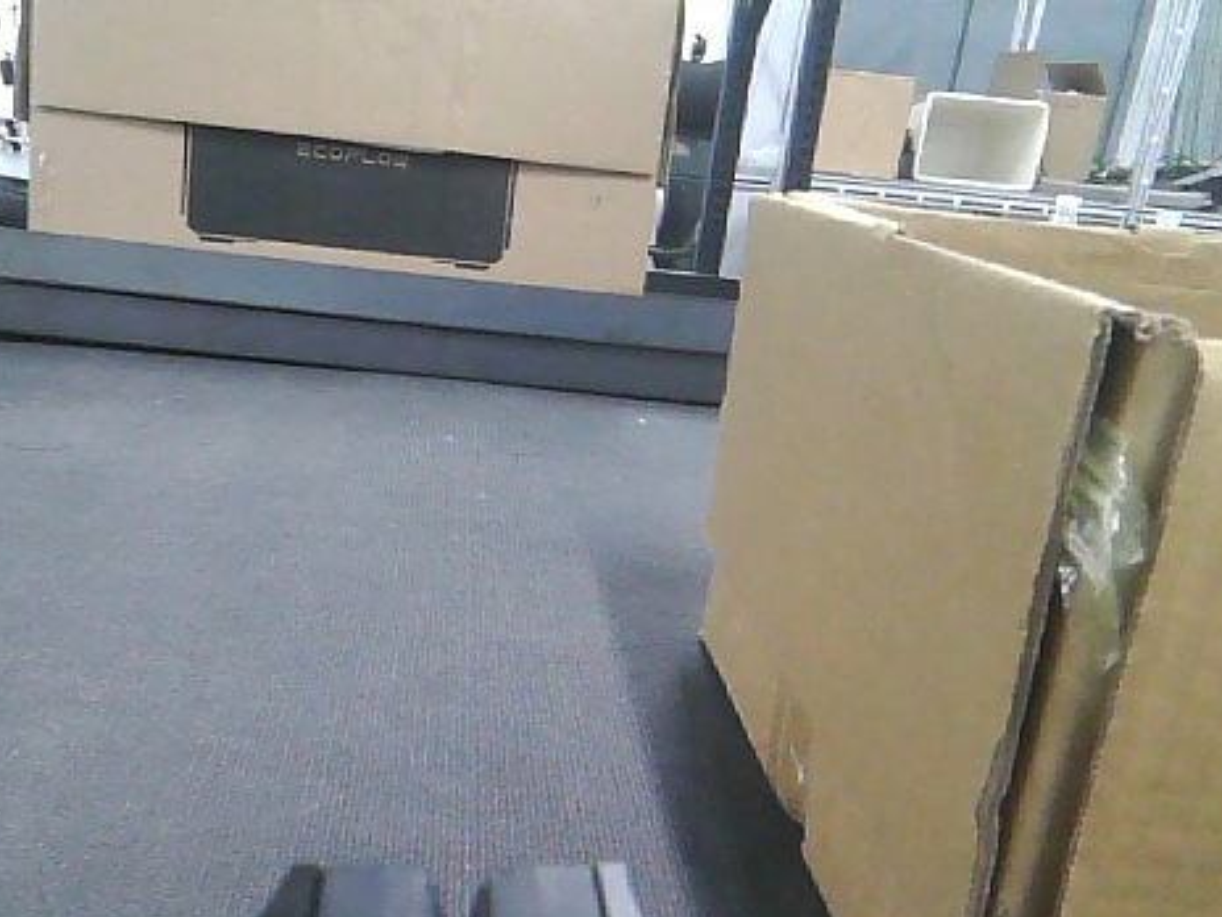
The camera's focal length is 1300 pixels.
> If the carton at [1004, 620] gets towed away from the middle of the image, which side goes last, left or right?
left
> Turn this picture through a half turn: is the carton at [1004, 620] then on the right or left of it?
left
